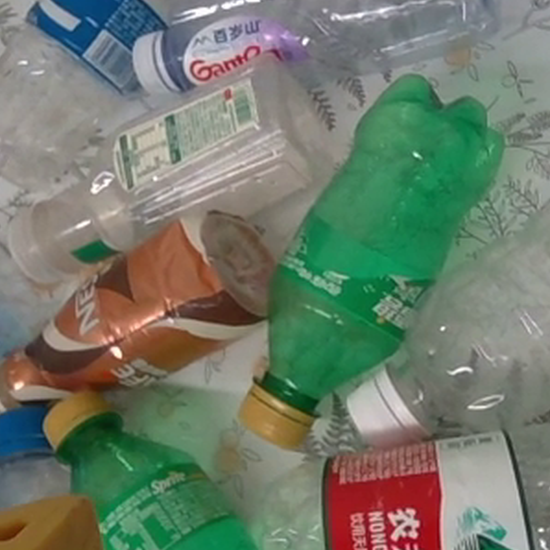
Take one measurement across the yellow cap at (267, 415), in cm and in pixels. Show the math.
True size ≈ 2.8 cm
Edges: (244, 402), (304, 437)
Size in pixels = √((304 - 244)² + (437 - 402)²) = 69 px
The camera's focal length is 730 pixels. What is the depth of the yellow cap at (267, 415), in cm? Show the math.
Distance from the camera = focal length × true size / size in pixels = 730 × 2.8 / 69 = 29.6 cm
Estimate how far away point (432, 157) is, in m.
0.288
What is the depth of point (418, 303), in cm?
28.4
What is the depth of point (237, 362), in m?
0.350
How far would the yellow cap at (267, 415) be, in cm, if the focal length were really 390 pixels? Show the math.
Distance from the camera = focal length × true size / size in pixels = 390 × 2.8 / 69 = 15.8 cm
